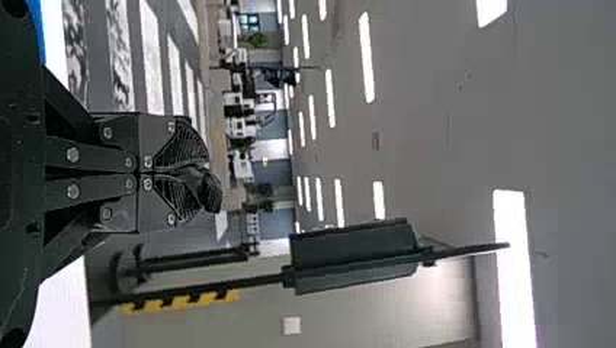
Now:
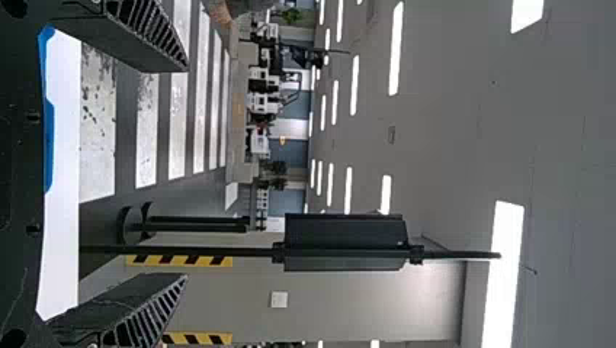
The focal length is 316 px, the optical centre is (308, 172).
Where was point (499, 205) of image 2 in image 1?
[496, 194]
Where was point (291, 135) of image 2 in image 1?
[272, 156]
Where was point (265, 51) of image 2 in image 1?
[236, 76]
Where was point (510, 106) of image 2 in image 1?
[491, 96]
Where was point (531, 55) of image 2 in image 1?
[502, 46]
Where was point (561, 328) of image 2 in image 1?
[583, 308]
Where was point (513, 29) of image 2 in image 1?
[480, 24]
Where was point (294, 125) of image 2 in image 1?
[274, 145]
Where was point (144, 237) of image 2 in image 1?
[140, 281]
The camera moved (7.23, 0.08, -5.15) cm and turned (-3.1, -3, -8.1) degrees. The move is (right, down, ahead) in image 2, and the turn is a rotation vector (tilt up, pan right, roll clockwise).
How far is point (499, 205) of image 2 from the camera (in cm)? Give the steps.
Same point in image 1: (496, 194)
Lens distortion: small
Without the rotation = (496, 194) rotated by (3.1, 3, 8.1) degrees = (514, 206)
Shift in x = 514 − 499 = 15 px
Pixels from centre = 514 − 308 = 206 px
Depth = (focal length × move right − pixels from centre × move ahead) / shift = (316 × 7.23 − 206 × (-5.15)) / 15 = (2284.68 − (-1060.9)) / 15 = 3345.58 / 15 = 223.0 cm
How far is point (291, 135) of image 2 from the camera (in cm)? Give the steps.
Same point in image 1: (272, 156)
Lens distortion: small
Without the rotation = (272, 156) rotated by (3.1, 3, 8.1) degrees = (292, 135)
Shift in x = 292 − 291 = 1 px, too small to triangulate
Depth by eye ≈ 1094.9 cm
